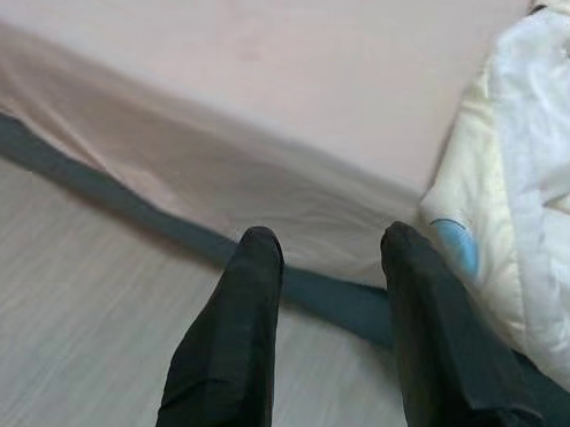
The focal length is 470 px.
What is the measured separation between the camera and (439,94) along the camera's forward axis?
0.58 metres

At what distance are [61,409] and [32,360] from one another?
0.359 ft

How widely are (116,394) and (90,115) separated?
0.46 m

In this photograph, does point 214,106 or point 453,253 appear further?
point 214,106

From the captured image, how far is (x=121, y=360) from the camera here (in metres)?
0.83

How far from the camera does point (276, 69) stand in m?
0.61

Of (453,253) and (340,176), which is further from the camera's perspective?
(340,176)

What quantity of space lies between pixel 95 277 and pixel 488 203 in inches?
29.40

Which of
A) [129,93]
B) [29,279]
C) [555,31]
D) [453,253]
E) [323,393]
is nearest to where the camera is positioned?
[453,253]

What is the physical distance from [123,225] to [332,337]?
47.1 cm

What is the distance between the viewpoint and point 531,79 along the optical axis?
474 millimetres

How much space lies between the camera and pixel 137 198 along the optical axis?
847 mm

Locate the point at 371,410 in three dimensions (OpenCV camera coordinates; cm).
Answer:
(14.4, 32.6, 79.7)

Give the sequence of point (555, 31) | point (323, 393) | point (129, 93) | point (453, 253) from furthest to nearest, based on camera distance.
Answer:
1. point (323, 393)
2. point (129, 93)
3. point (555, 31)
4. point (453, 253)

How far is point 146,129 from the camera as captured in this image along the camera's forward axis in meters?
0.67

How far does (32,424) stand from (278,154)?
0.62m

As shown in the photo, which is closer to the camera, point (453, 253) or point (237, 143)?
point (453, 253)

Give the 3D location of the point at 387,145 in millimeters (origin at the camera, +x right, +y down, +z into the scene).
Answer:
(119, -79, 542)

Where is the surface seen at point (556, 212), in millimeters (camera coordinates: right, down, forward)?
(254, -1, 435)

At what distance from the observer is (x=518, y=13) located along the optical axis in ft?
2.27

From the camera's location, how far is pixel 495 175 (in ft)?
1.33

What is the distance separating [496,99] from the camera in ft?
1.43

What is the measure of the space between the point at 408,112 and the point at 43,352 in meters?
0.74
